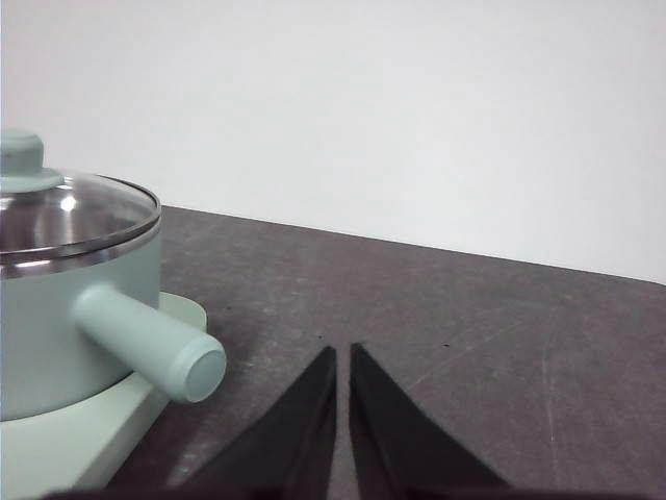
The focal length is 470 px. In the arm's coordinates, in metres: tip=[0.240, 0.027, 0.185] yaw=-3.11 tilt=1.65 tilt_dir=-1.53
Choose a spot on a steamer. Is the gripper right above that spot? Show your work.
Steamer: at (52, 333)
Where the gripper would land: below the image
Gap right in the image ≈ -0.142 m
Gap up in the image ≈ 0.106 m
Image right, in the arm's axes = (cos(yaw), sin(yaw)) = (cos(-3.11), sin(-3.11)) = (-1.000, -0.032)
Image up, in the arm's axes = (-sin(yaw), cos(yaw)) = (0.032, -1.000)
Move = gap right · image right + gap up · image up = -0.142 · (-1.000, -0.032) + 0.106 · (0.032, -1.000) = (0.145, -0.101) m
Goal = tip + move = (0.240, 0.027) + (0.145, -0.101) = (0.385, -0.074) m
Length of the move = √(0.145² + (-0.101)²) = 0.177 m
Lined up (within 0.02 m)? 0.177 ≥ 0.02, so no
